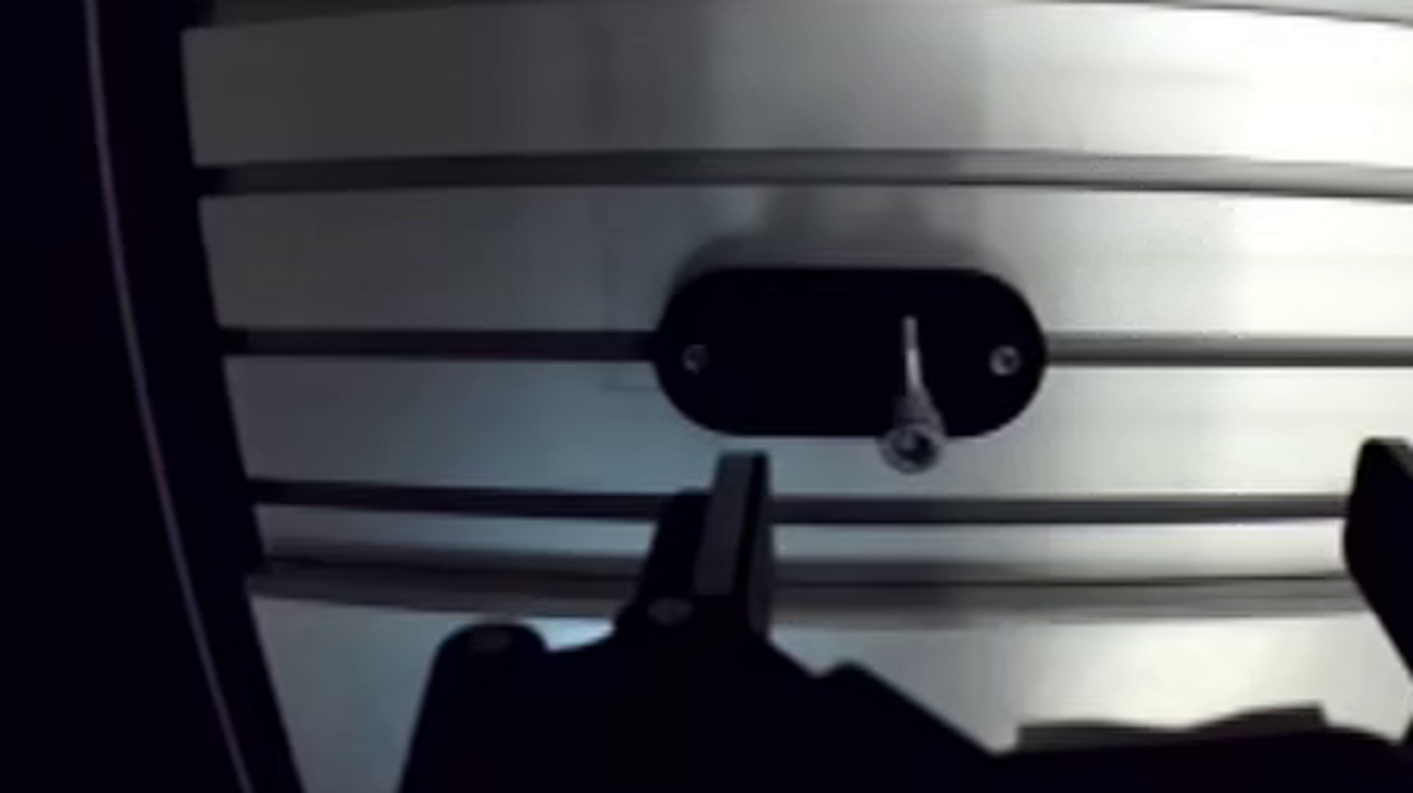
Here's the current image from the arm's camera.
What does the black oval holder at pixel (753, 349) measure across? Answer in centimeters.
4.5 cm
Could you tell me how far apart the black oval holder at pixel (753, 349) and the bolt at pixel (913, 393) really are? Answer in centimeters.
5.0 cm
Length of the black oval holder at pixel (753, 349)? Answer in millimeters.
106 mm
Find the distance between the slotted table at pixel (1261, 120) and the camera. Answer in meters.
0.306 m
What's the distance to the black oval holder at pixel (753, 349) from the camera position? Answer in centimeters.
31.6 cm
